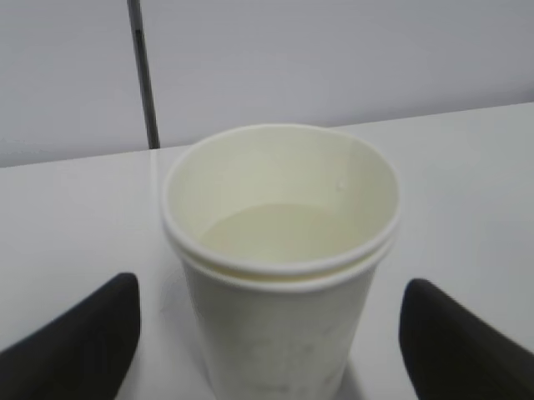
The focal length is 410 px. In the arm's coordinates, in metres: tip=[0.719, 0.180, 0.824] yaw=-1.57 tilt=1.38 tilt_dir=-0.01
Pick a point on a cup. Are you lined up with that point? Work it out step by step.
Cup: at (280, 212)
Spot straight below the gripper: below the picture
Gap right in the picture ~ 0.003 m
Gap up in the picture ~ 0.049 m
Picture right, in the arm's axes = (cos(yaw), sin(yaw)) = (cos(-1.57), sin(-1.57)) = (0.001, -1.000)
Picture up, in the arm's axes = (-sin(yaw), cos(yaw)) = (1.000, 0.001)
Move = gap right * picture right + gap up * picture up = 0.003 * (0.001, -1.000) + 0.049 * (1.000, 0.001) = (0.049, -0.003) m
Goal = tip + move = (0.719, 0.180) + (0.049, -0.003) = (0.768, 0.177) m
Distance to move = sqrt(0.049**2 + (-0.003)**2) = 0.049 m
Lined up (within 0.02 m)? 0.049 >= 0.02, so no
